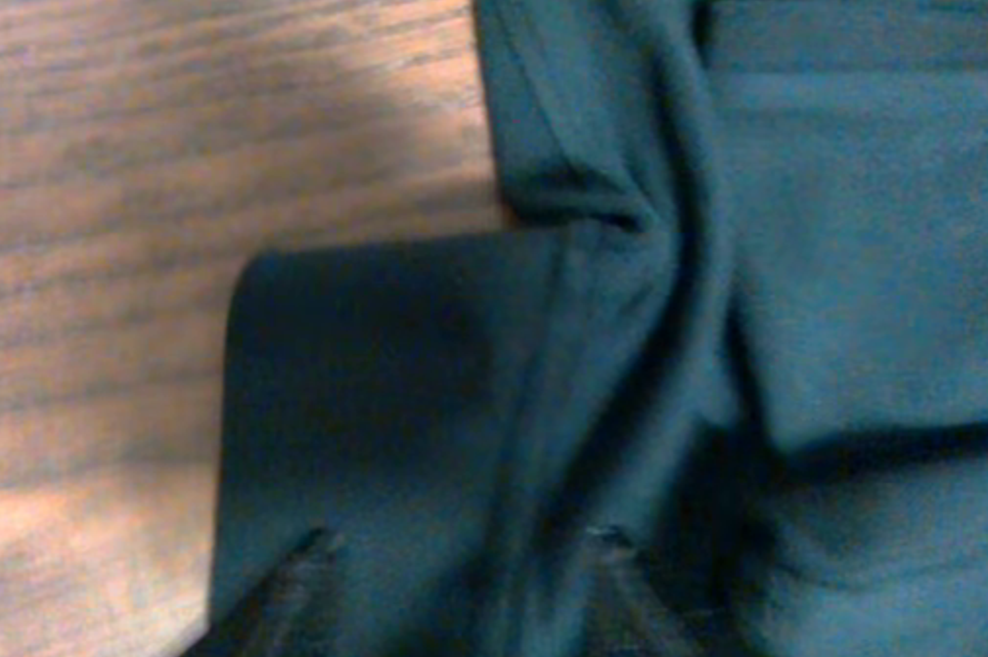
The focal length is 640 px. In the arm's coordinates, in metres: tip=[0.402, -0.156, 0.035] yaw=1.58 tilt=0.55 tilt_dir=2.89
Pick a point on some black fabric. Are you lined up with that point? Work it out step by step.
Black fabric: pixel (746, 366)
Where the gripper would land: (433, 508)
Offset right in the image ≈ 0.071 m
Offset up in the image ≈ 0.030 m
Image right, in the arm's axes = (cos(yaw), sin(yaw)) = (cos(1.58), sin(1.58)) = (-0.009, 1.000)
Image up, in the arm's axes = (-sin(yaw), cos(yaw)) = (-1.000, -0.009)
Move = offset right · image right + offset up · image up = 0.071 · (-0.009, 1.000) + 0.030 · (-1.000, -0.009) = (-0.031, 0.071) m
Target = tip + move = (0.402, -0.156) + (-0.031, 0.071) = (0.371, -0.085) m
Distance to move = √((-0.031)² + 0.071²) = 0.077 m
Lined up (within 0.02 m)? 0.077 ≥ 0.02, so no
